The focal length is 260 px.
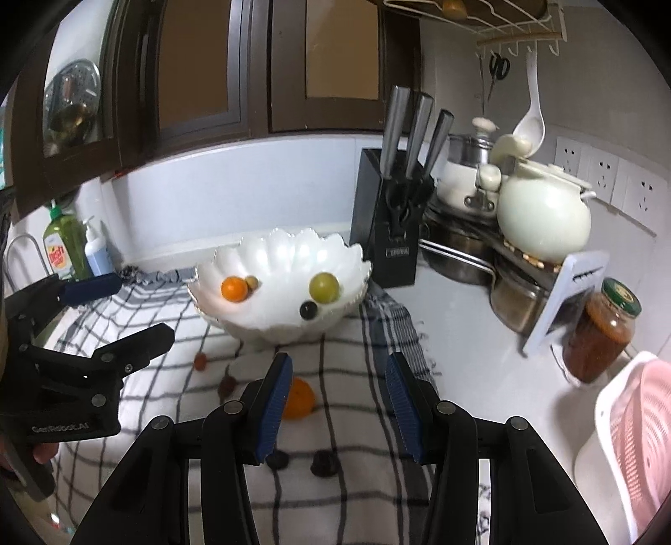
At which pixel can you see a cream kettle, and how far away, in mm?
(543,218), 236 mm

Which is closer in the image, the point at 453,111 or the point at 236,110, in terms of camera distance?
the point at 453,111

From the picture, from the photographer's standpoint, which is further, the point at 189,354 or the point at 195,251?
the point at 195,251

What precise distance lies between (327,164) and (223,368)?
0.416 metres

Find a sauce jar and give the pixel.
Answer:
[600, 336]

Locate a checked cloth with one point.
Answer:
[344, 361]

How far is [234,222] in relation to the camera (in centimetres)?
50.3

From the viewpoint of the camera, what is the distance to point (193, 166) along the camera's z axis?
412mm

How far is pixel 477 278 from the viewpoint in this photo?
1.461 ft

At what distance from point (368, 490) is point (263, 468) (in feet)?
0.329

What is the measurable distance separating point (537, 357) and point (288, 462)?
1.197 feet

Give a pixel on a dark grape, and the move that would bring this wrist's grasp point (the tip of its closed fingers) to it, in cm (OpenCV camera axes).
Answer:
[308,310], offset (-4.3, -0.6, 22.8)

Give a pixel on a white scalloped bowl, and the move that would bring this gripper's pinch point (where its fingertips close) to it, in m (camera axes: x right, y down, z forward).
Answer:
(289, 252), offset (-0.095, -0.106, 0.355)

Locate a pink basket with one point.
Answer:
(638,440)

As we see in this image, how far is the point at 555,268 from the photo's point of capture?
25.7 centimetres

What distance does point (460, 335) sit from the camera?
34.8 cm

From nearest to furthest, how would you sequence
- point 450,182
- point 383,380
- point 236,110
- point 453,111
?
point 383,380, point 450,182, point 453,111, point 236,110

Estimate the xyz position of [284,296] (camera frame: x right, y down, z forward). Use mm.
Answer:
(-89, 13, 415)

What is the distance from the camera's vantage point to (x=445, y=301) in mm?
416

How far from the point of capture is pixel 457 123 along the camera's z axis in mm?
458

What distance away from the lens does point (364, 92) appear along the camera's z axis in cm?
47.5

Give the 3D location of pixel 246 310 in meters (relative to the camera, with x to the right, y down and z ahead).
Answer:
(-0.145, 0.034, 0.385)

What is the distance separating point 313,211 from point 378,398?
40.2 cm
